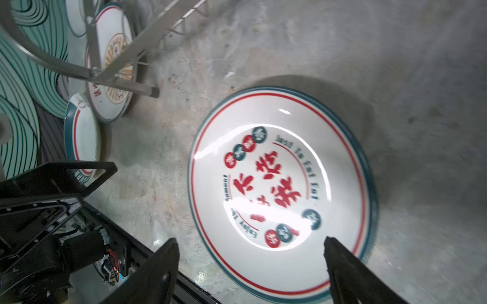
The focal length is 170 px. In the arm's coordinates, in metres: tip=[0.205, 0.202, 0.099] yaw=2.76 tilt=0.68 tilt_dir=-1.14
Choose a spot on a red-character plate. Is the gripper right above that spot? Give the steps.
Red-character plate: at (281, 189)
Spot straight below the gripper: (295, 200)
Offset right in the image ~ -0.014 m
Offset up in the image ~ 0.009 m
Image right, in the arm's axes = (cos(yaw), sin(yaw)) = (cos(2.76), sin(2.76)) = (-0.928, 0.372)
Image up, in the arm's axes = (-sin(yaw), cos(yaw)) = (-0.372, -0.928)
Move = offset right * image right + offset up * image up = -0.014 * (-0.928, 0.372) + 0.009 * (-0.372, -0.928) = (0.010, -0.014) m
Goal = tip + move = (0.205, 0.202) + (0.010, -0.014) = (0.215, 0.188) m
Distance to move = sqrt(0.010**2 + (-0.014)**2) = 0.017 m
Lined up (within 0.02 m)? 0.017 < 0.02, so yes
